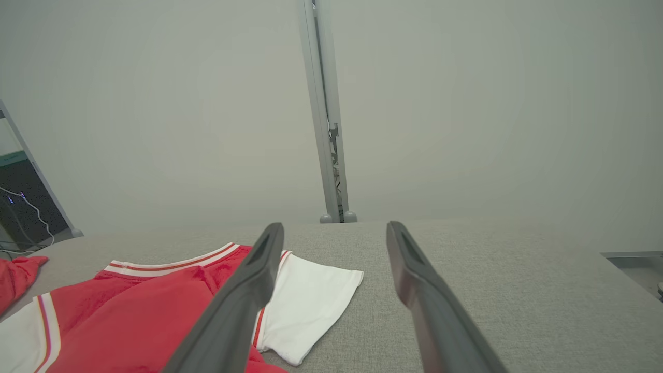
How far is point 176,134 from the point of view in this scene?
0.70 meters

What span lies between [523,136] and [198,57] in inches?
31.91

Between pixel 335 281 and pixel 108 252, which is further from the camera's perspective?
pixel 108 252

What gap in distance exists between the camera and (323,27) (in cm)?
56.7

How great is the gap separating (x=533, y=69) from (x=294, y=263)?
0.65m

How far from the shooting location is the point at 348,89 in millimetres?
615

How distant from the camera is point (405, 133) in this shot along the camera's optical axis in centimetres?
64.2

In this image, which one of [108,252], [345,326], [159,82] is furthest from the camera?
[159,82]

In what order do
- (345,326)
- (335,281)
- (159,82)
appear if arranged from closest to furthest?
(345,326)
(335,281)
(159,82)

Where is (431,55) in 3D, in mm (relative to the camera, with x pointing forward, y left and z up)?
(560, -221, 336)

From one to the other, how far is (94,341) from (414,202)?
68.4 centimetres

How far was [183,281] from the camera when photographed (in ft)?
0.87

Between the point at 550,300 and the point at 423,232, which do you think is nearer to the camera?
the point at 550,300

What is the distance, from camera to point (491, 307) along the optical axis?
25.2 centimetres

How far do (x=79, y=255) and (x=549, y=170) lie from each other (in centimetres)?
104.2

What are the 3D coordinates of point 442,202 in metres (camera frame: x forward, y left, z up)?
(0.710, -0.306, 0.011)

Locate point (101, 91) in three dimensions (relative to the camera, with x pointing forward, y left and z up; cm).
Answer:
(67.4, 63.1, 31.4)

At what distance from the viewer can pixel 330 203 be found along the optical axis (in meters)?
0.75

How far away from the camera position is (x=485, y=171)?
654 mm

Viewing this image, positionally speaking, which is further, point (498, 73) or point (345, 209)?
point (345, 209)

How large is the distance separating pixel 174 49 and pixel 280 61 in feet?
0.87

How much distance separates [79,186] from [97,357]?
0.90 metres

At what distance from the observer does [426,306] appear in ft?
0.23
